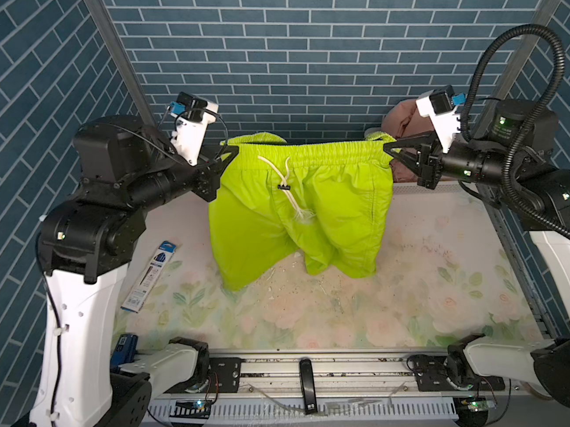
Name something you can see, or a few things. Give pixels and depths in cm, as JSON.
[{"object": "black handle on rail", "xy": [307, 376], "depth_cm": 71.5}]
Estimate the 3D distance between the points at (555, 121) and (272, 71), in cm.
81.9
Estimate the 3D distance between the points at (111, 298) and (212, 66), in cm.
81.8
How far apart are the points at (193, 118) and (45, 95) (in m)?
0.520
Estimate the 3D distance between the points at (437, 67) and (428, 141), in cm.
64.8
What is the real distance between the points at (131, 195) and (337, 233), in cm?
46.9
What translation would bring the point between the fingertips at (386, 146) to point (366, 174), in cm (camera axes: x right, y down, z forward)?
-2.9, 5.1, 3.5
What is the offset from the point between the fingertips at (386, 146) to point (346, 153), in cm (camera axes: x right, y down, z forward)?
-7.0, 1.2, 0.0
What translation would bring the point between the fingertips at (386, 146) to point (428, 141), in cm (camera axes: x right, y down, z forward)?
4.8, -0.2, -6.7
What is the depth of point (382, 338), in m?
0.812
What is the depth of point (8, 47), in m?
0.609
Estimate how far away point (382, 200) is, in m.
0.656
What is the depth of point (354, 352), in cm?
82.0
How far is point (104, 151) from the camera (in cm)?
33.7
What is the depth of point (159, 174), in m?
0.425
